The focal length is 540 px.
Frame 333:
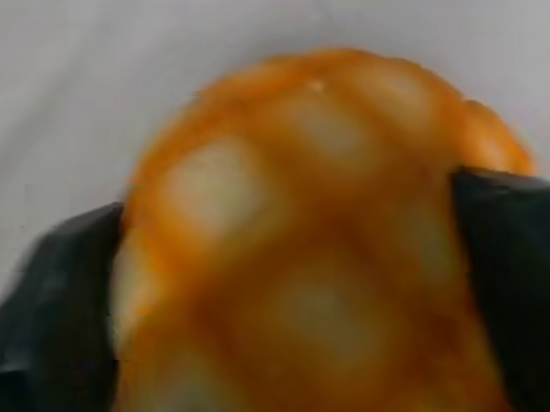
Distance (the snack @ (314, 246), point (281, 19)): 7.3 centimetres.
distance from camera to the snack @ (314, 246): 7.9 centimetres.
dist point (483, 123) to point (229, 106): 4.9 centimetres.
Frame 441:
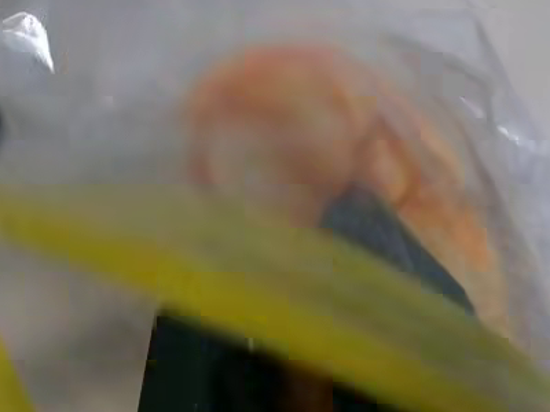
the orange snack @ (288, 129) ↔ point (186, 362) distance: 8.1 centimetres.
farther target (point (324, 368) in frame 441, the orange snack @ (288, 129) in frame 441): The orange snack @ (288, 129) in frame 441.
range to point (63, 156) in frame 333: 11.2 centimetres.
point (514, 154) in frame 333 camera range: 10.9 centimetres.
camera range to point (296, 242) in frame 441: 9.2 centimetres.
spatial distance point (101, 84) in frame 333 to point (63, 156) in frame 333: 1.9 centimetres.
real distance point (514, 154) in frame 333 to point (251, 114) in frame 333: 5.5 centimetres.
